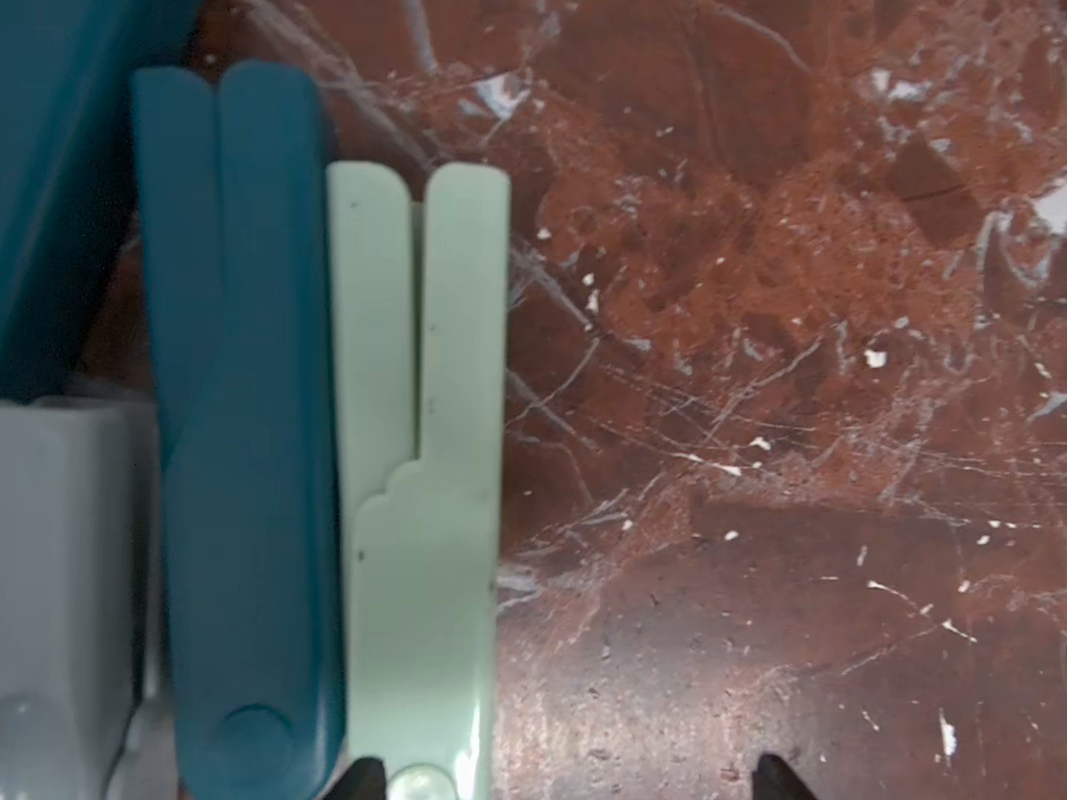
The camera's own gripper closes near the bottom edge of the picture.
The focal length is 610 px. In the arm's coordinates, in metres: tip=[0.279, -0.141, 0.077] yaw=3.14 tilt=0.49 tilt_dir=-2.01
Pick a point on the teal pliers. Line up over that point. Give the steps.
Teal pliers: at (238, 434)
Spot straight below the gripper: (511, 646)
Error right in the picture ≈ -0.057 m
Error up in the picture ≈ 0.053 m
Picture right, in the arm's axes = (cos(yaw), sin(yaw)) = (cos(3.14), sin(3.14)) = (-1.000, 0.002)
Picture up, in the arm's axes = (-sin(yaw), cos(yaw)) = (-0.002, -1.000)
Move = error right × picture right + error up × picture up = -0.057 × (-1.000, 0.002) + 0.053 × (-0.002, -1.000) = (0.057, -0.053) m
Target = tip + move = (0.279, -0.141) + (0.057, -0.053) = (0.336, -0.194) m
Length of the move = √(0.057² + (-0.053)²) = 0.078 m
Lined up before the move (within 0.02 m)? 0.078 ≥ 0.02, so no
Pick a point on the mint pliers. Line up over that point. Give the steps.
Mint pliers: at (419, 489)
Spot straight below the gripper: (511, 646)
Error right in the picture ≈ -0.022 m
Error up in the picture ≈ 0.042 m
Picture right, in the arm's axes = (cos(yaw), sin(yaw)) = (cos(3.14), sin(3.14)) = (-1.000, 0.002)
Picture up, in the arm's axes = (-sin(yaw), cos(yaw)) = (-0.002, -1.000)
Move = error right × picture right + error up × picture up = -0.022 × (-1.000, 0.002) + 0.042 × (-0.002, -1.000) = (0.022, -0.042) m
Target = tip + move = (0.279, -0.141) + (0.022, -0.042) = (0.301, -0.183) m
Length of the move = √(0.022² + (-0.042)²) = 0.047 m
Lined up before the move (within 0.02 m)? 0.047 ≥ 0.02, so no
